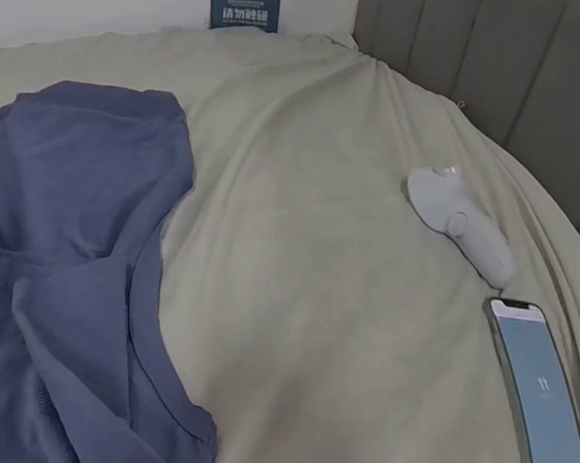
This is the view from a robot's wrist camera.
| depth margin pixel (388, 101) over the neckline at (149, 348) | 36 centimetres |
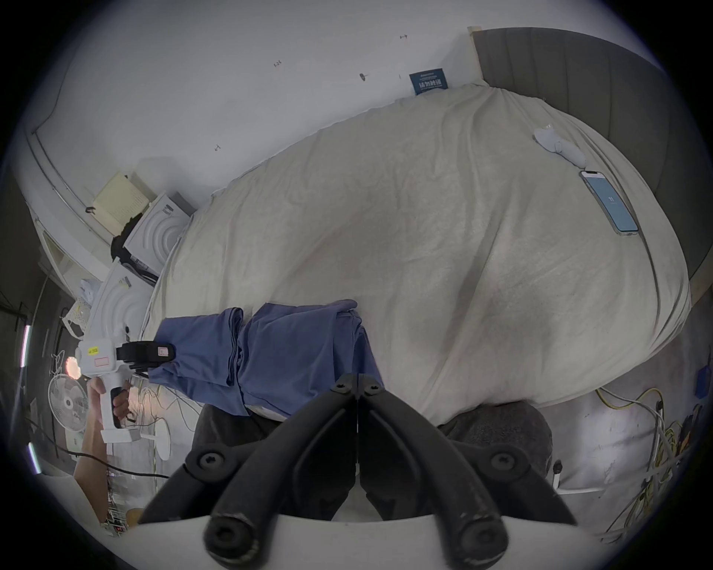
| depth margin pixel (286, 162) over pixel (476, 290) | 53 centimetres |
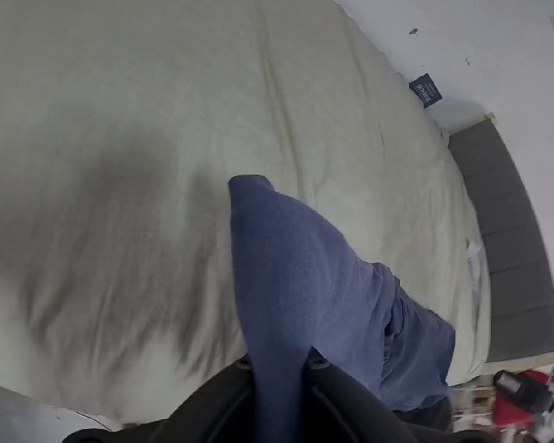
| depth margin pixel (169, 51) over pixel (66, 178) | 7 centimetres |
